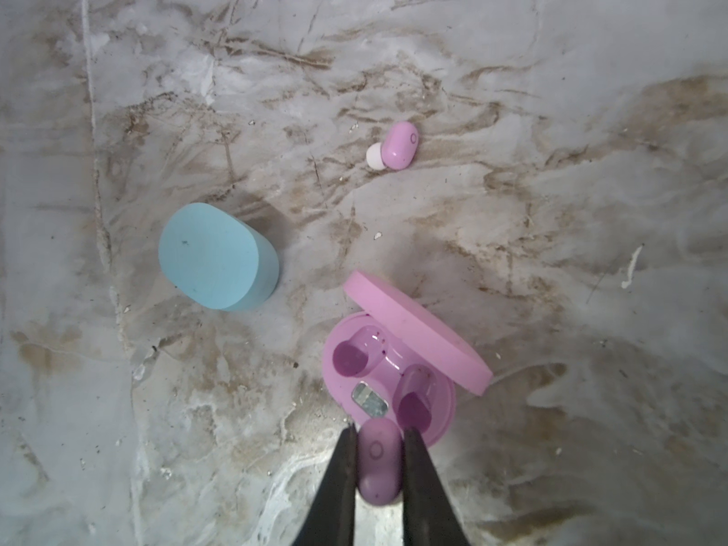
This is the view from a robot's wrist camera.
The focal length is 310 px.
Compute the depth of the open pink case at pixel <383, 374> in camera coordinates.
126 millimeters.
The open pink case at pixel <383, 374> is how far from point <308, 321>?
50 millimeters.
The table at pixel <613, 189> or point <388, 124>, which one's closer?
The table at pixel <613, 189>.
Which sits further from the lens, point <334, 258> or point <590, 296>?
Point <334, 258>.
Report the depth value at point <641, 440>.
113 millimeters.
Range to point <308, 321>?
157 millimeters.
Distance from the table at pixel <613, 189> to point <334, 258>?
131 millimeters.
